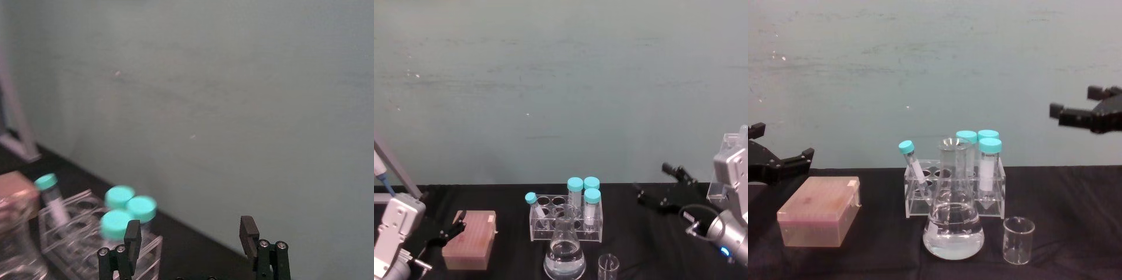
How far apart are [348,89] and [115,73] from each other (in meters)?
0.67

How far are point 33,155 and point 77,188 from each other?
6.33 inches

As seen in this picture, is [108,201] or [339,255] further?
[339,255]

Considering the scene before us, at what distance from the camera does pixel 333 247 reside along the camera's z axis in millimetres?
602

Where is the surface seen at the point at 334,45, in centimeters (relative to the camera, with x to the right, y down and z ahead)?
(29.2, -18.6, 49.3)

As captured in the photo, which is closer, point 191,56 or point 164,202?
point 191,56

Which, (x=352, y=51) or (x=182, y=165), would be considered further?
(x=182, y=165)

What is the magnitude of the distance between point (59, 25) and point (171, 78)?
541 mm

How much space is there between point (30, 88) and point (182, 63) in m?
0.84

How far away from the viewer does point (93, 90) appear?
901 mm

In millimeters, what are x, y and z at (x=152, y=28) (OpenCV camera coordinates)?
(-99, -320, 706)

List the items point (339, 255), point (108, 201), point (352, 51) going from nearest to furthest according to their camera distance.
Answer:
point (108, 201)
point (352, 51)
point (339, 255)

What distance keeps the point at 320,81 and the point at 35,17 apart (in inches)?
42.34

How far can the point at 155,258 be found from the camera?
33.3 centimetres

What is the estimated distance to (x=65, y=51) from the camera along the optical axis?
0.93m

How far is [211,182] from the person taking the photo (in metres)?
0.74

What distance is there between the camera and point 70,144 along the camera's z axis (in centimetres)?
108.0

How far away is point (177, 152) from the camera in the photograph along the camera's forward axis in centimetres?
77.5

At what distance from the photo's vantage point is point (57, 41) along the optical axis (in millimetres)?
943

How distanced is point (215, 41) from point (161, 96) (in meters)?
0.23

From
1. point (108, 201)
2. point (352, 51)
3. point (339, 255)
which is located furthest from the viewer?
point (339, 255)

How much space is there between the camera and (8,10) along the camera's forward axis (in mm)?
1066

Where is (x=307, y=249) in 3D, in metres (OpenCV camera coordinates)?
(0.309, 0.282, 0.640)
